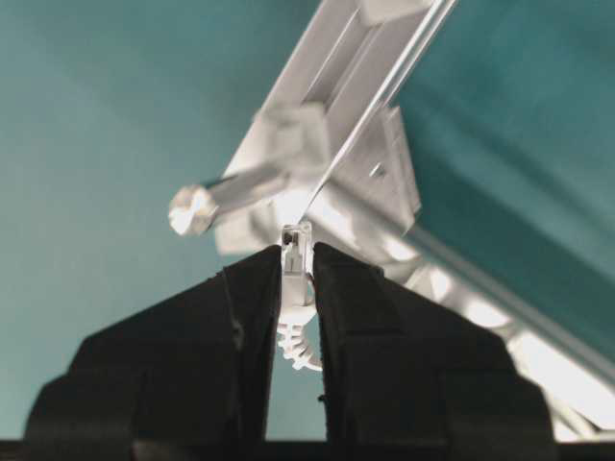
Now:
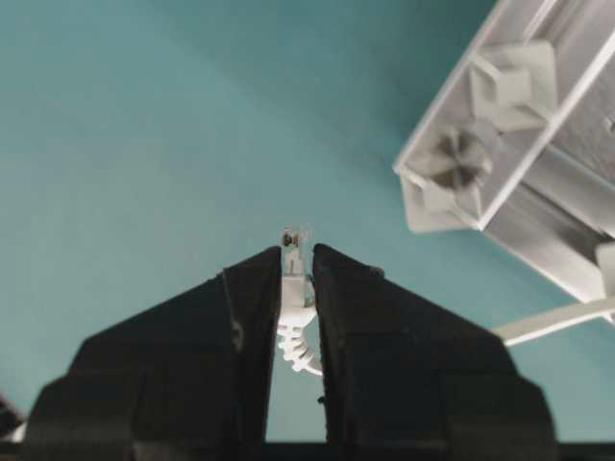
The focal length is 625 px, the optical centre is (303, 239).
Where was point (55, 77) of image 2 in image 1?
out of view
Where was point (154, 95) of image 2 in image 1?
[33, 124]
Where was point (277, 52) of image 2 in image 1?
[133, 91]
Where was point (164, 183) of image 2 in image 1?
[44, 203]
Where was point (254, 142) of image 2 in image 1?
[117, 169]
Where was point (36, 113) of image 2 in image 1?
out of view
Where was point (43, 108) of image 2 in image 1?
out of view
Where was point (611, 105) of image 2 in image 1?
[375, 156]
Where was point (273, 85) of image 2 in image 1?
[131, 120]
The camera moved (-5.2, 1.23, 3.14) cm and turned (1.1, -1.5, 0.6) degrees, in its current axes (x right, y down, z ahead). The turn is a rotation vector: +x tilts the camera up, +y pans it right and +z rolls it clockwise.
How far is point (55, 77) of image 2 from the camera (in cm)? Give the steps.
Same point in image 1: out of view, so can't triangulate
Depth ~ 25.3 cm
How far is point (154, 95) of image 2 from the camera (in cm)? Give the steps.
Same point in image 1: (33, 124)
Lens distortion: small
Without the rotation = (33, 124) rotated by (-1.1, 1.5, -0.6) degrees = (52, 140)
Disparity in x = 52 - 154 = -102 px
Pixels from centre = 52 - 303 = -251 px
Depth = (focal length * move right - pixels from centre * move ahead) / disparity = (625 * (-5.2) - (-251) * 3.14) / (-102) = (-3250 - (-788.14)) / (-102) = -2461.86 / (-102) = 24.1 cm
